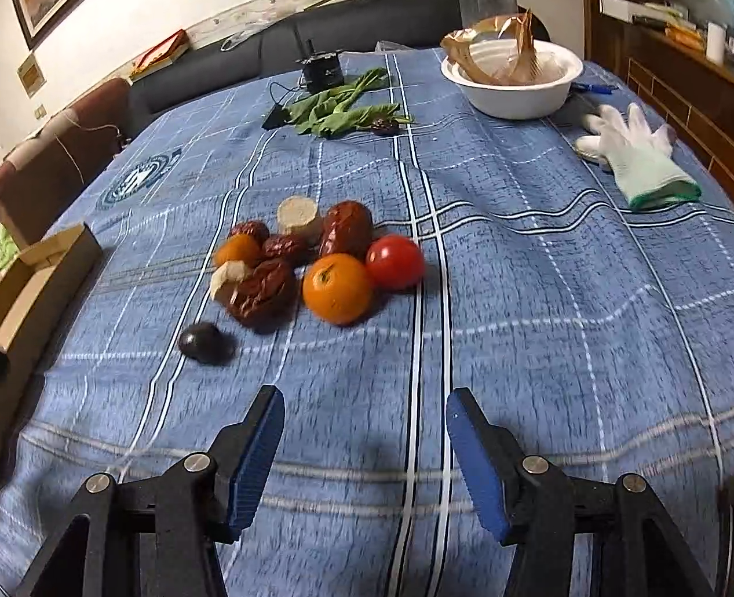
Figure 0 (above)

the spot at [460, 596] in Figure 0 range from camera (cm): 9
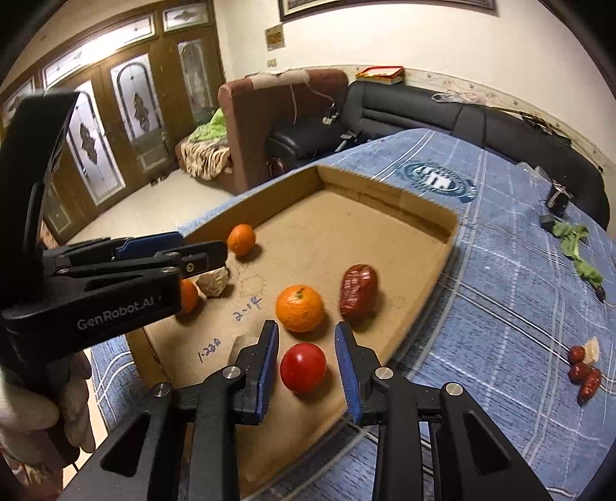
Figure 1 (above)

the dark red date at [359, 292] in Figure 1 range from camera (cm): 17
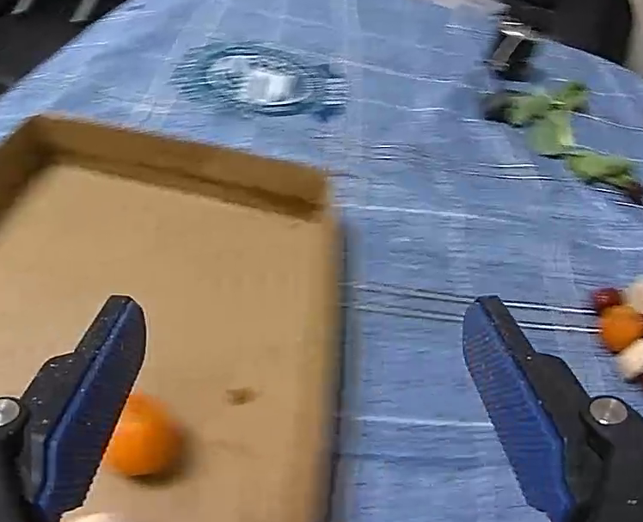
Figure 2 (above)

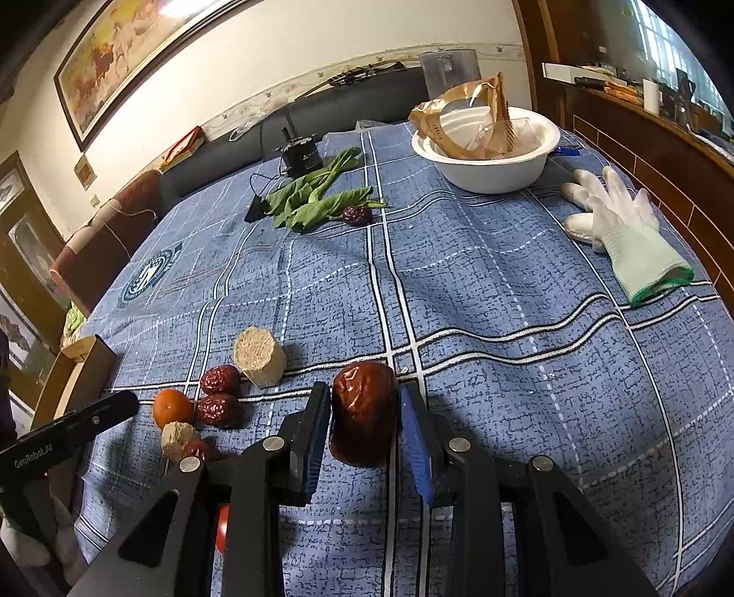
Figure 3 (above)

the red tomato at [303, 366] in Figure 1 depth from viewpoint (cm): 12
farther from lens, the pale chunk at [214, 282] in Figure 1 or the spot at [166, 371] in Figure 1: pale chunk at [214, 282] in Figure 1
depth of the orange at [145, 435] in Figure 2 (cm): 19
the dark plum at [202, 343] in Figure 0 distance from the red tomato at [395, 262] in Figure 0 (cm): 11
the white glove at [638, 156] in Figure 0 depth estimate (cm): 20
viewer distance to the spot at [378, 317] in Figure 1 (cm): 18
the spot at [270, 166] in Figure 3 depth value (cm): 49
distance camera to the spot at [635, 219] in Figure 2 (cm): 42
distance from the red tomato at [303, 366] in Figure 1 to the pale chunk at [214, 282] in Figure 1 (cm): 11
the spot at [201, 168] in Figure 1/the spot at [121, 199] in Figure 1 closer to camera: spot at [201, 168] in Figure 1
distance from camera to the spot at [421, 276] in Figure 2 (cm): 33
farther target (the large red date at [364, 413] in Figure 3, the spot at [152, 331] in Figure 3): spot at [152, 331] in Figure 3
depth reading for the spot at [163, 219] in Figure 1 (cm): 177
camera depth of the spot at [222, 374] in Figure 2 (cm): 25
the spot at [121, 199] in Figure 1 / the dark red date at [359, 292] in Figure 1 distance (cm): 331
